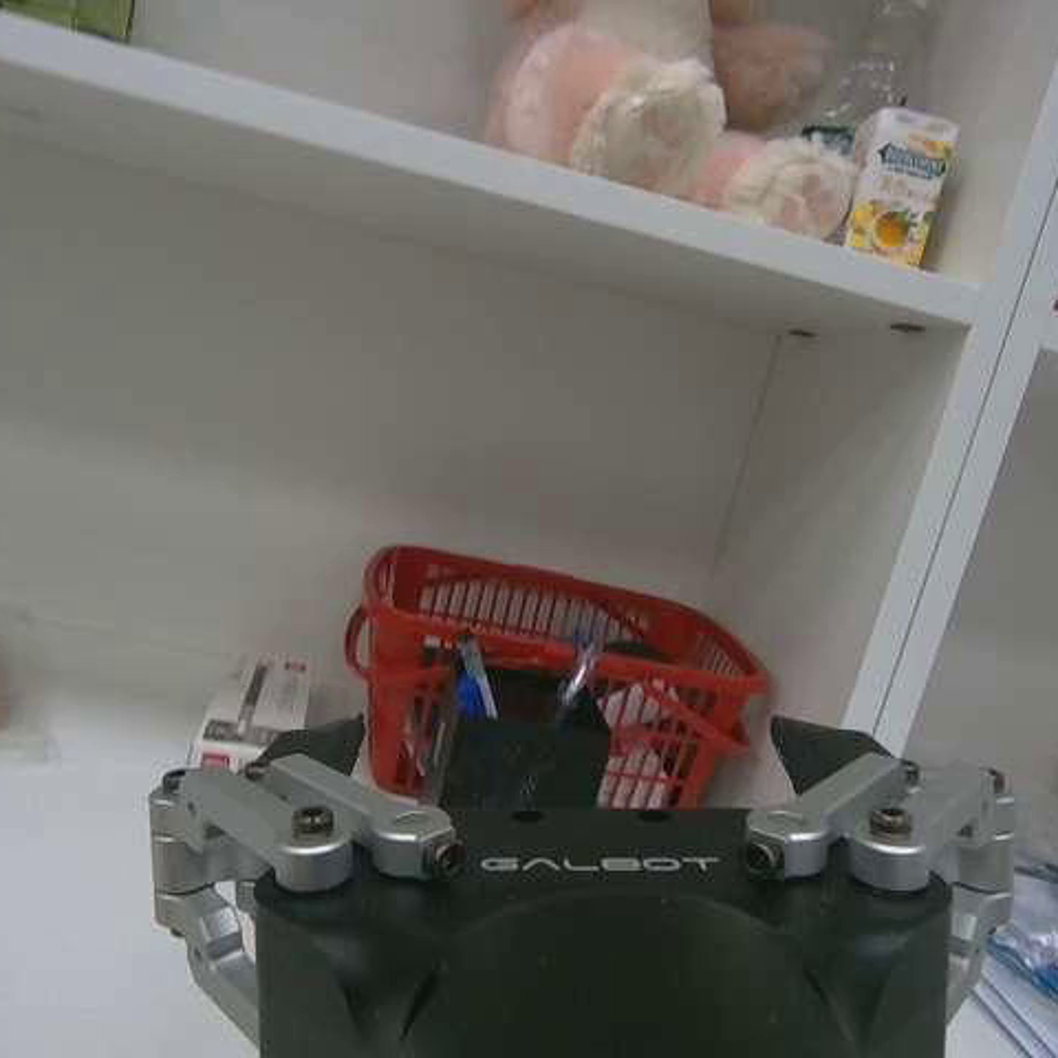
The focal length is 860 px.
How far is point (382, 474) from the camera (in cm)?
58.0
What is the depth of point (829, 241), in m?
0.41
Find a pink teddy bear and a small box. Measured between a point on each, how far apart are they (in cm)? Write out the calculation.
Pink teddy bear: pixel (642, 93), depth ≈ 34.7 cm
Small box: pixel (902, 144), depth ≈ 39.4 cm
Offset in the image plane ≈ 12.7 cm
Depth offset = 39.4 - 34.7 = 4.7 cm
Total distance = √(offset in the image plane² + depth offset²) = √(12.7² + 4.7²) = 13.5 cm
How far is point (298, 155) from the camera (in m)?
0.37
